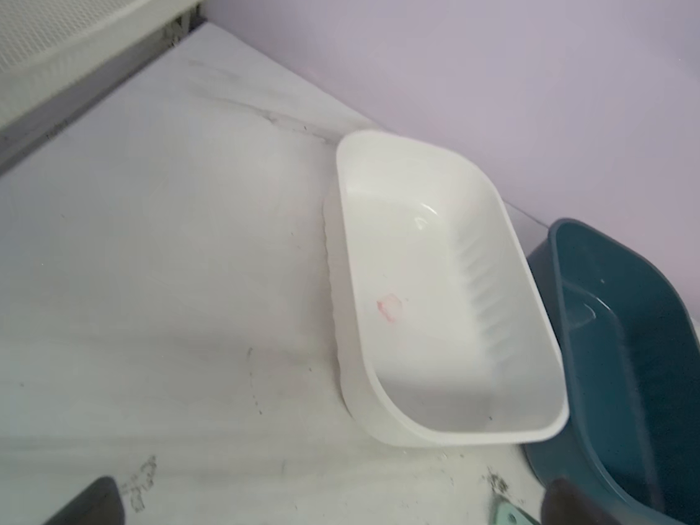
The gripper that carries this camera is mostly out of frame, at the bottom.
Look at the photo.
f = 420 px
[request] What's the approach-axis offset to the dark teal plastic box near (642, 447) from the fingertips in metres?
[reply] 0.199 meters
[request] Left of the end effector or right of it, where's the dark teal plastic box?
[reply] Right
